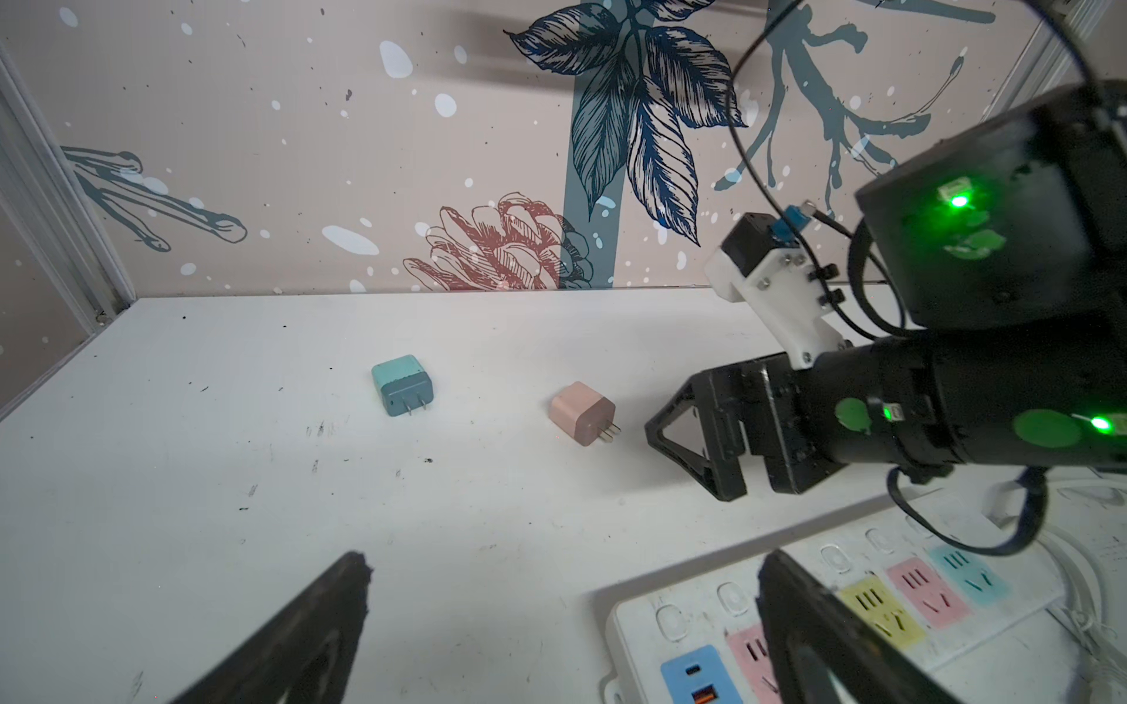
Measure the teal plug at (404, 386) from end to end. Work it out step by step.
True size ≈ 4.7 cm
Opposite edges: (395, 359), (412, 409)
Apparent size = √((412 − 395)² + (409 − 359)²) = 53 px
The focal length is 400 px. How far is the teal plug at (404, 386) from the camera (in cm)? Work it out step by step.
Depth = focal length × true size / apparent size = 400 × 4.7 / 53 = 35.5 cm
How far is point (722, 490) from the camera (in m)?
0.213
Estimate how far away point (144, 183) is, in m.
0.430
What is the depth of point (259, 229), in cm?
47.8
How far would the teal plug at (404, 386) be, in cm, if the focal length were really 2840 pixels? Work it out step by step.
Depth = focal length × true size / apparent size = 2840 × 4.7 / 53 = 251.8 cm
